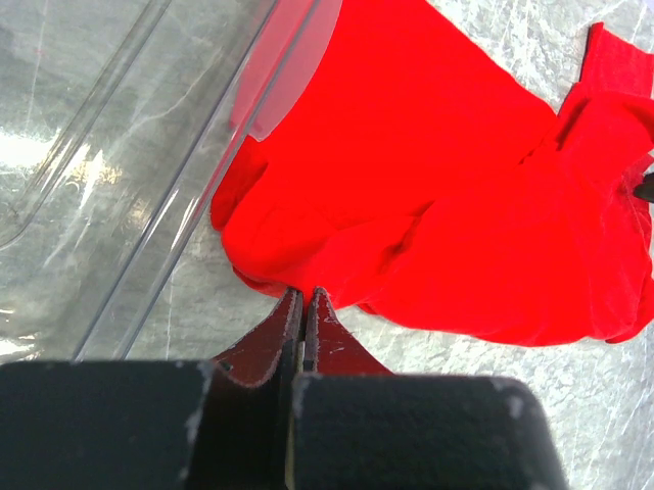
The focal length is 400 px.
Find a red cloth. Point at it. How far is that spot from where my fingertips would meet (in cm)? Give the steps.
Where the fingertips would meet: pixel (309, 295), depth ≈ 14.9 cm
Red cloth: pixel (421, 189), depth ≈ 33.6 cm
Forward = object depth - fingertip depth = 33.6 - 14.9 = 18.7 cm
Right of the fingertips ≈ 8.6 cm
Down from the fingertips ≈ -6.7 cm
Total distance = √(forward² + right² + down²) = √(18.7² + 8.6² + (-6.7)²) = 21.6 cm
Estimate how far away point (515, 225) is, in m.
0.384
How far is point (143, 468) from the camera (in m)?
0.029
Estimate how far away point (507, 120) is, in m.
0.386
